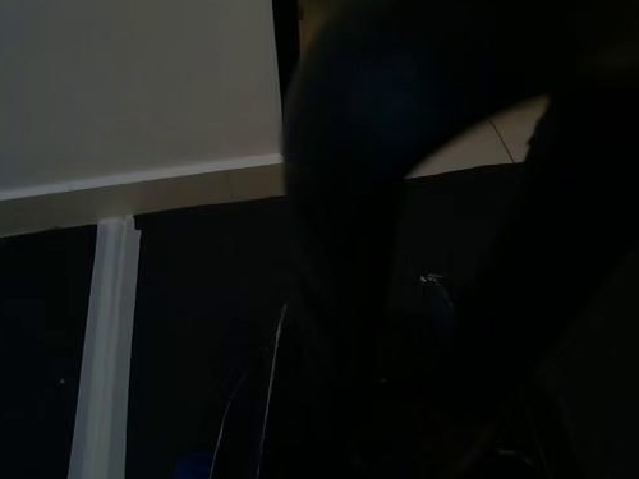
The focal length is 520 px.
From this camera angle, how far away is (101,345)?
703 mm

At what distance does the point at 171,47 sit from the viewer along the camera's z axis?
1.993 feet

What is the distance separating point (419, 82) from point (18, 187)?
32.97 inches

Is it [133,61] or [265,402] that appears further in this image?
[133,61]

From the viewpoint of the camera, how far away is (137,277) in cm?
75.6

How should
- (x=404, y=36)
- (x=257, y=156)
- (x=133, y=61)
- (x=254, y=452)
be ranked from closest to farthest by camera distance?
(x=404, y=36) → (x=254, y=452) → (x=133, y=61) → (x=257, y=156)

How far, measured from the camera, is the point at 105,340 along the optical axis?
0.706 meters

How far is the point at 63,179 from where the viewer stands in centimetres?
75.4

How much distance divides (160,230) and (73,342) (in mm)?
197

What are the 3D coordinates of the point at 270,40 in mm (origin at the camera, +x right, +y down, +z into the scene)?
(-61, -243, 620)

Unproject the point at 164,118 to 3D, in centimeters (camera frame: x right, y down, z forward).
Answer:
(-20.9, -16.4, 69.3)

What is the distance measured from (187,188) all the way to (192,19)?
277 millimetres

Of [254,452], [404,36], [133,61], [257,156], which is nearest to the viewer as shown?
[404,36]

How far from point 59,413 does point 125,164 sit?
13.32 inches

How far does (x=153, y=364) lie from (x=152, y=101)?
343mm

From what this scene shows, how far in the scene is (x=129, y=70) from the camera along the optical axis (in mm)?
623

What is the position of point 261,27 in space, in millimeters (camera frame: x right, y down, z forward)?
(-70, -253, 604)

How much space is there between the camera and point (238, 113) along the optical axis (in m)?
0.705

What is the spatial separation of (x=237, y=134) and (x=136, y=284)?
0.258m

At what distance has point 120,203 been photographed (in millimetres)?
791

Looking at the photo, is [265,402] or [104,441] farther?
[104,441]

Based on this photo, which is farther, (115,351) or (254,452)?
(115,351)

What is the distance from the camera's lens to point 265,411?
0.068 metres
